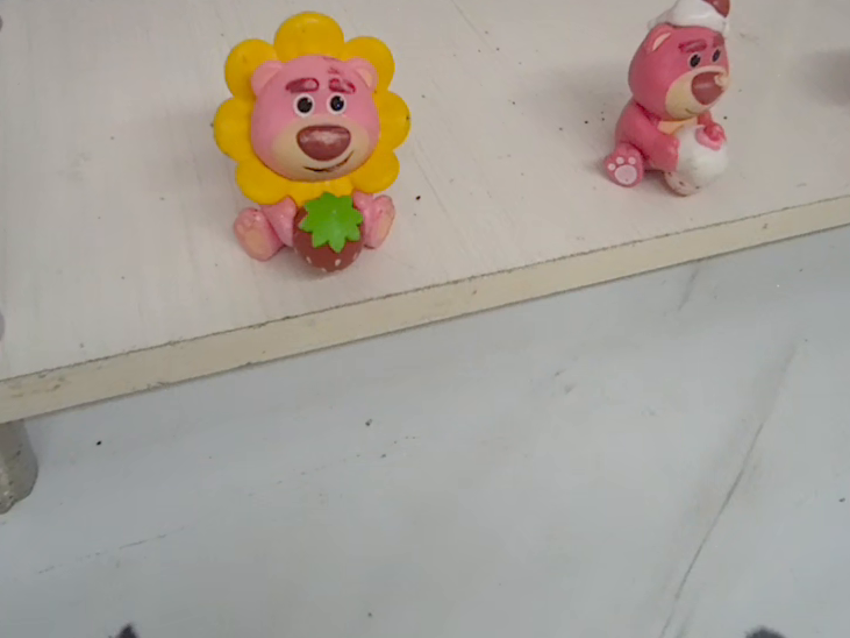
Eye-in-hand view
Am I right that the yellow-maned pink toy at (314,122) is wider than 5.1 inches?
No
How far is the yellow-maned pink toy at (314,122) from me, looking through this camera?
Approx. 8.7 inches
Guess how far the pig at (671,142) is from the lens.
Approx. 11.0 inches
